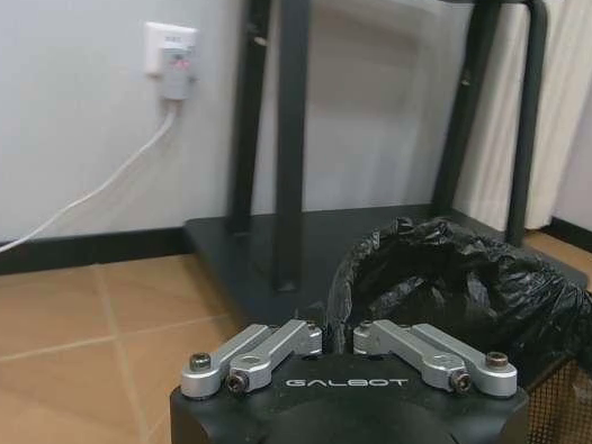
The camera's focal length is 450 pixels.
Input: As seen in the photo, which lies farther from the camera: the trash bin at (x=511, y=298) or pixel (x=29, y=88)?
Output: Pixel (x=29, y=88)
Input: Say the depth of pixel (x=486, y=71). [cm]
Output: Roughly 99.1 centimetres
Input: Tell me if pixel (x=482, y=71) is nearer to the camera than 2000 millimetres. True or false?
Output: True
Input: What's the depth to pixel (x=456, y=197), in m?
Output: Roughly 1.121 metres
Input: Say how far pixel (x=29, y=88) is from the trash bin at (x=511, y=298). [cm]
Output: Roughly 73.3 centimetres
